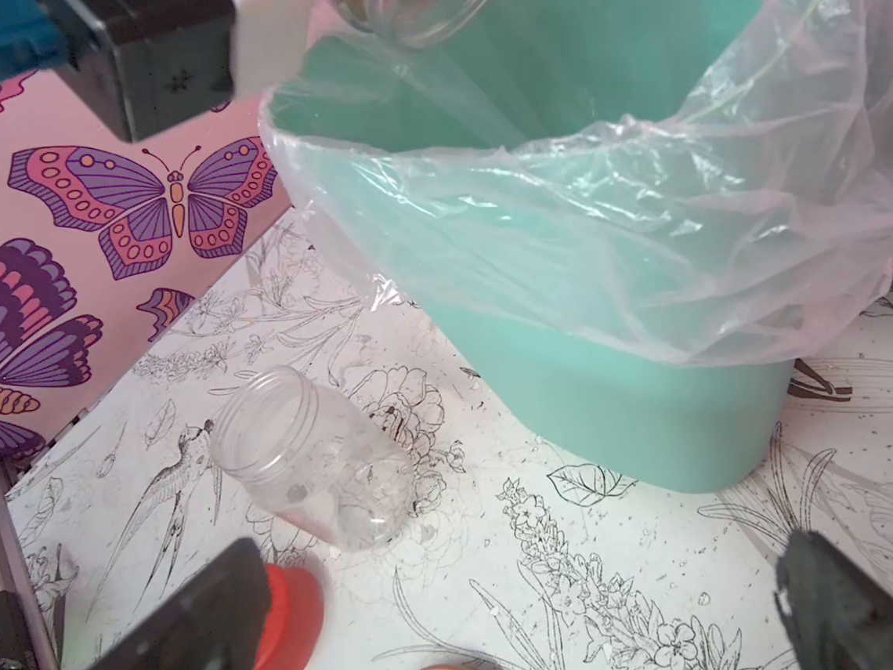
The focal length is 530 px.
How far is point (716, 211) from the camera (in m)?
0.12
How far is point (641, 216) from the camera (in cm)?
12.2
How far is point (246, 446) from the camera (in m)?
0.29
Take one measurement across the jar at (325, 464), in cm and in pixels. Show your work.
Physical span ≈ 13.8 cm
Edge pixels: (224, 405), (409, 513)
Apparent span = √((409 - 224)² + (513 - 405)²) = 214 px
